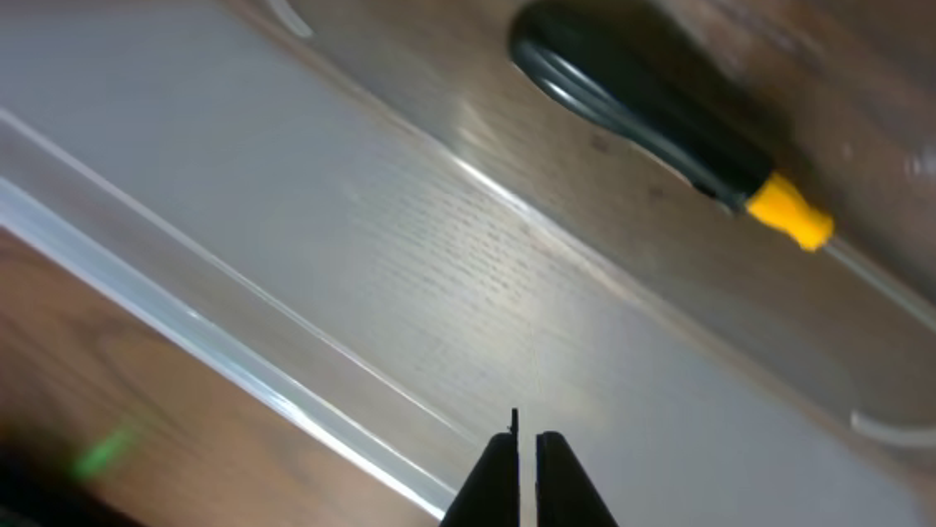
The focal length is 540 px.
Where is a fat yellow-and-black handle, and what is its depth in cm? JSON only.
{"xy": [572, 57], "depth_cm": 14.6}
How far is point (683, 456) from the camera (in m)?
0.205
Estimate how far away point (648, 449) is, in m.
0.208
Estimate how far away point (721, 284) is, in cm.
17.1
